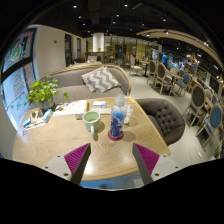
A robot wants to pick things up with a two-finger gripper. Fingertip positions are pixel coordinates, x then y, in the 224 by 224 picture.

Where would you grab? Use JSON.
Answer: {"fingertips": [[111, 105], [128, 105]]}

